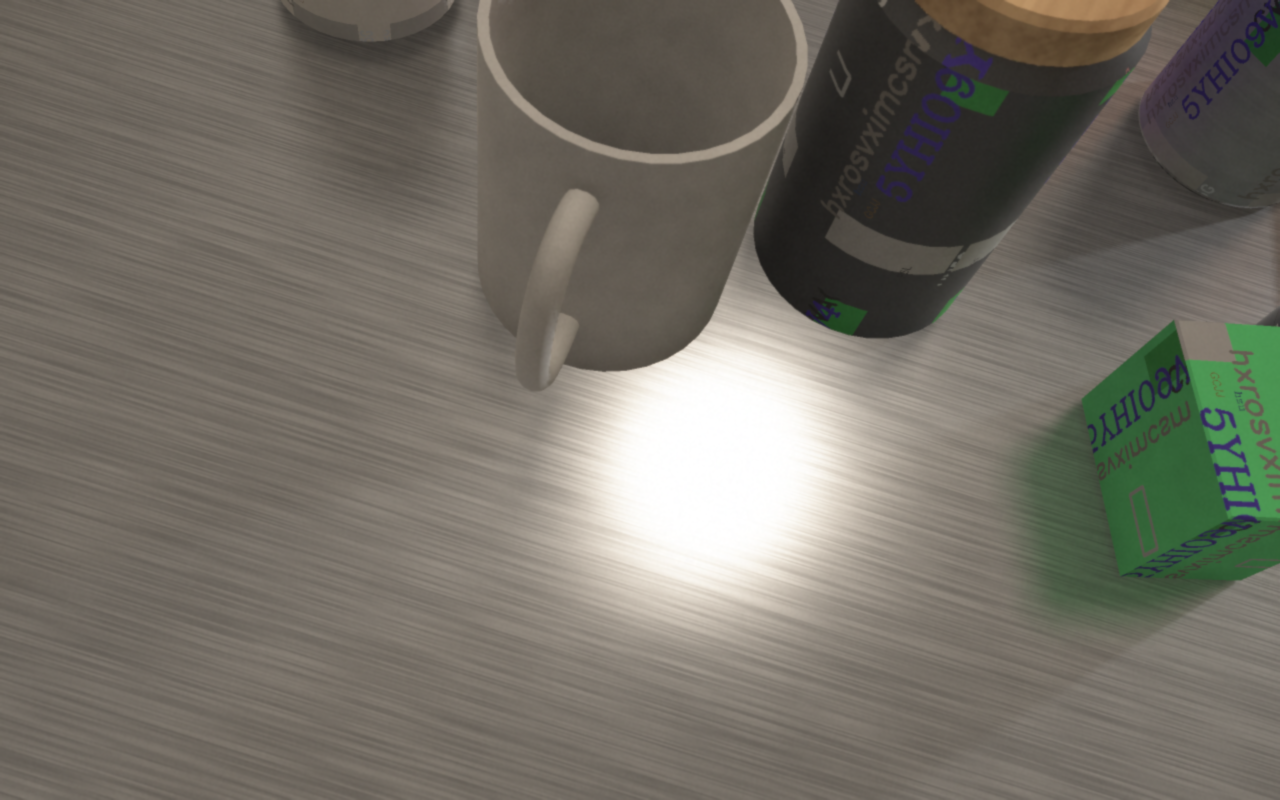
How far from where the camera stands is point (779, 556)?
13.26 inches

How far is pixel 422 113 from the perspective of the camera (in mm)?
396

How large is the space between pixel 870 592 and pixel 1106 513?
9.3cm

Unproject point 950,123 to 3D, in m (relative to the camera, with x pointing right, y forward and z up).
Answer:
(0.082, 0.275, 0.073)

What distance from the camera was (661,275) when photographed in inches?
12.10

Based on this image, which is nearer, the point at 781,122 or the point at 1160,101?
the point at 781,122

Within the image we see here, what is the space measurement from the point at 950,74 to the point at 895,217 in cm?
5.6

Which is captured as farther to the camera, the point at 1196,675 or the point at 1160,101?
the point at 1160,101

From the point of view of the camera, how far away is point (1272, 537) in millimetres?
314

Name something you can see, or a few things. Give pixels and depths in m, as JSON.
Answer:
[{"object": "box", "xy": [1192, 452], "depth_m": 0.316}]

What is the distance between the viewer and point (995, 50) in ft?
0.84

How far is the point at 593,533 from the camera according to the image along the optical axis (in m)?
0.33

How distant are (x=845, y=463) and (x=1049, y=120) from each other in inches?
5.18

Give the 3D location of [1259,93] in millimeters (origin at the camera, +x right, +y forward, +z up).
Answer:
(229, 385, 113)

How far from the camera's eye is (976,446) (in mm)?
365

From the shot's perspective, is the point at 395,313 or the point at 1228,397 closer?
the point at 1228,397

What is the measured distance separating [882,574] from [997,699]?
51 mm

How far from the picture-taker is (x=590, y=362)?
0.35 m
